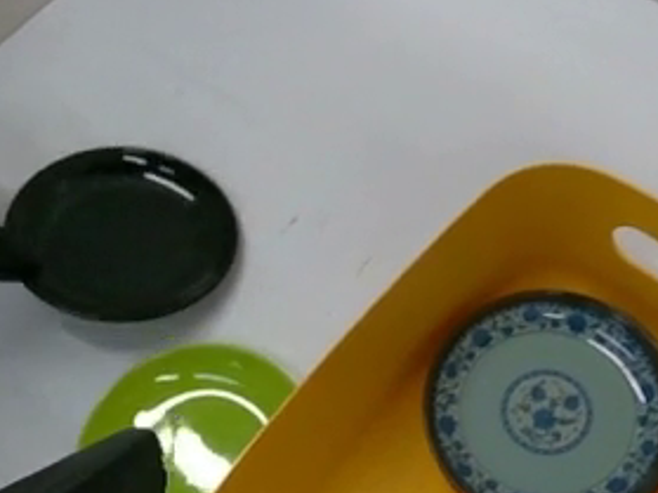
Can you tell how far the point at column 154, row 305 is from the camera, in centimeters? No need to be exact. 63 cm
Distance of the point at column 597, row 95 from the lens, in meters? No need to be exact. 0.68 m
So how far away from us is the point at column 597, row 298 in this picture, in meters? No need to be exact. 0.58 m
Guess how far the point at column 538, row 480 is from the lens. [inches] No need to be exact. 20 in
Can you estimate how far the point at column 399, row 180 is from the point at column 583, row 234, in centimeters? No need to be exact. 16 cm
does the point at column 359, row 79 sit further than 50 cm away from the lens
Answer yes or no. Yes
